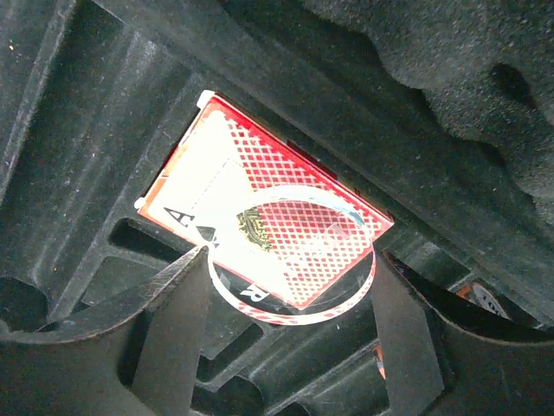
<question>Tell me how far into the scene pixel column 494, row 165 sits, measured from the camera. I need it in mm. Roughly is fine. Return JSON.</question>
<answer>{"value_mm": 117}</answer>
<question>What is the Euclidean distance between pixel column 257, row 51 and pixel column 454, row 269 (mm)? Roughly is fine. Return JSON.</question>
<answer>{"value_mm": 145}</answer>
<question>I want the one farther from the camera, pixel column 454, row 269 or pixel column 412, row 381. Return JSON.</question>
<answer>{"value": "pixel column 454, row 269"}</answer>
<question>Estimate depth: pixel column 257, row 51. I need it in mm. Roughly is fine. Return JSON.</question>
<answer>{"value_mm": 90}</answer>
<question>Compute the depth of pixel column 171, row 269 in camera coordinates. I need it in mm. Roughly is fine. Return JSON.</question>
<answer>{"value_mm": 116}</answer>
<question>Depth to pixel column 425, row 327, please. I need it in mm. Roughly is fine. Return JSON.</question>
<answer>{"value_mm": 80}</answer>
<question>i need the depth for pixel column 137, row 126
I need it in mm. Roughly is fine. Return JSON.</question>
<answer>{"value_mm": 161}</answer>
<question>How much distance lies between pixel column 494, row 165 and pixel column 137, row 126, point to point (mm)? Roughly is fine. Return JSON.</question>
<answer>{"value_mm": 138}</answer>
